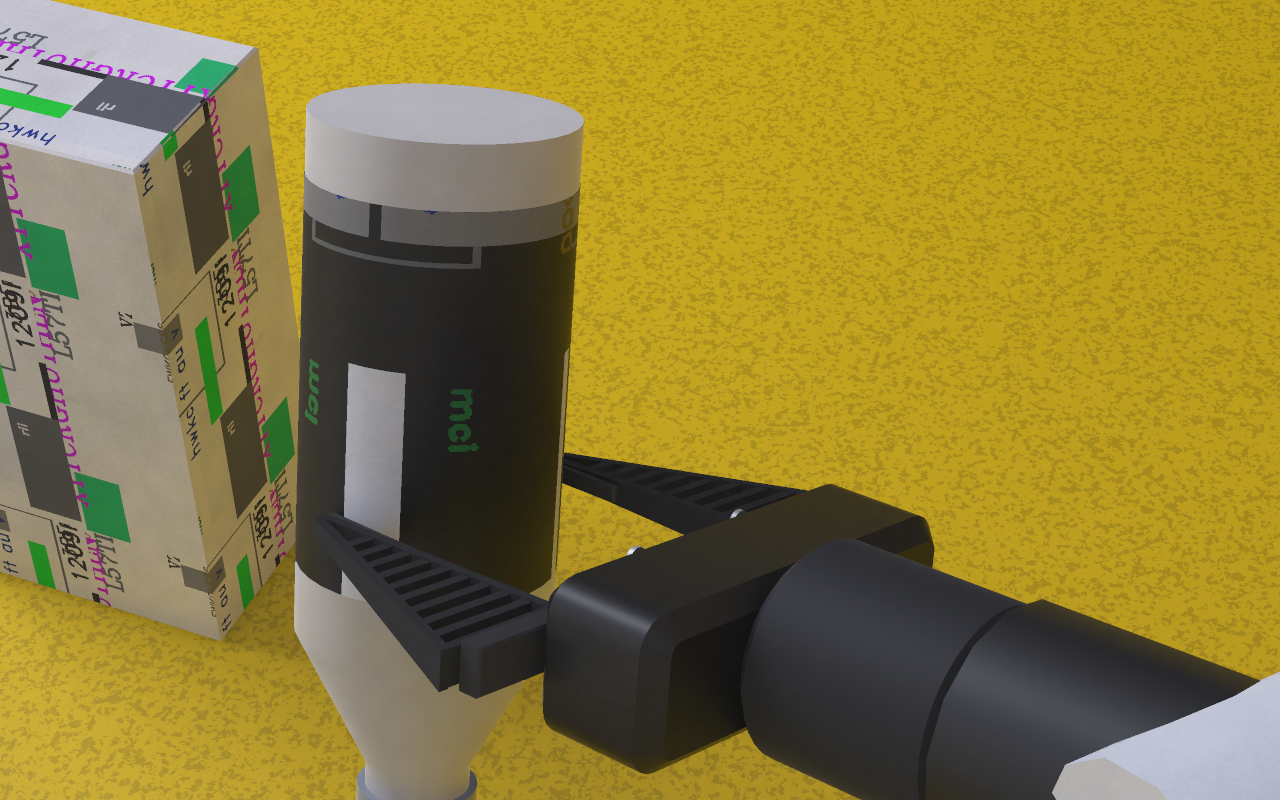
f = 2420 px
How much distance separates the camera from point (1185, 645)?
~71.7cm

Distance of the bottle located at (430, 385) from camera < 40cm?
No

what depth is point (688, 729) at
~48.4cm

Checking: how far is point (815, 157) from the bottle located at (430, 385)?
~39.7cm

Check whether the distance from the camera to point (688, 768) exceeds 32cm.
Yes

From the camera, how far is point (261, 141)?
~67.0cm

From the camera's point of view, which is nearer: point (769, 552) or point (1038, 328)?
Point (769, 552)

